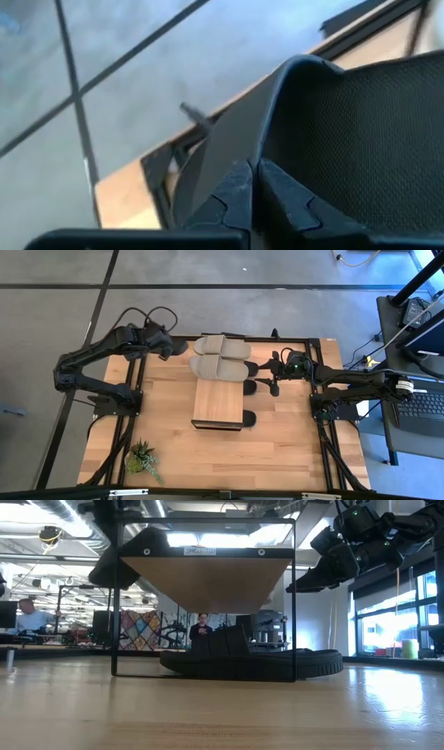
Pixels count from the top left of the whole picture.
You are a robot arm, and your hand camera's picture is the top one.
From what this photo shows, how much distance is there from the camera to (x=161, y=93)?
1.588 m

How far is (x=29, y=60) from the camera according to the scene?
7.016 ft

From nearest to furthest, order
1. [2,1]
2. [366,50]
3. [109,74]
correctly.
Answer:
1. [366,50]
2. [109,74]
3. [2,1]

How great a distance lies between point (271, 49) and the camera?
4.681 ft

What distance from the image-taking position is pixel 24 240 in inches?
62.09

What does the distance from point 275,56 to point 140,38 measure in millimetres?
884

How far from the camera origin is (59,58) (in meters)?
2.012

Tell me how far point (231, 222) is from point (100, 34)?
2.161 m

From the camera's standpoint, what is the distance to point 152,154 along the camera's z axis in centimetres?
45.2

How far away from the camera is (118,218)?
1.477 ft

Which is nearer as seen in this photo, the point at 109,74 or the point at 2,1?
the point at 109,74

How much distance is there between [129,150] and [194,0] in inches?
38.17

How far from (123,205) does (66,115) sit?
1.561 meters

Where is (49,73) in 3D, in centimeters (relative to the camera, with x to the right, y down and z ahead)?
(-122.8, -36.8, 200.5)

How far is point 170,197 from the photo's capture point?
0.424 m

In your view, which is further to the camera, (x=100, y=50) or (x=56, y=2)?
(x=56, y=2)

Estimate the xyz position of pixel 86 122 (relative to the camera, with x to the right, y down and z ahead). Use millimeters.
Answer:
(-823, -19, 1724)
